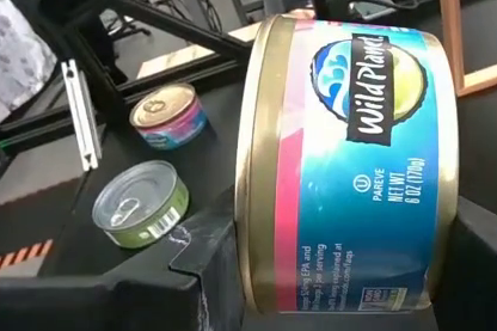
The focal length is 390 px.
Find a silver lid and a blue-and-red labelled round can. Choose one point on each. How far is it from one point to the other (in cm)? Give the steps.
Silver lid: at (135, 194), depth ≈ 37.7 cm
Blue-and-red labelled round can: at (348, 161), depth ≈ 8.0 cm
Difference in the image plane ≈ 18.0 cm
Depth difference = 37.7 − 8.0 = 29.7 cm
Total distance = √(difference in the image plane² + depth difference²) = √(18.0² + 29.7²) = 34.7 cm
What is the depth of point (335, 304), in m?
0.089
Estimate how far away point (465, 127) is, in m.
0.364
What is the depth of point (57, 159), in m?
0.561
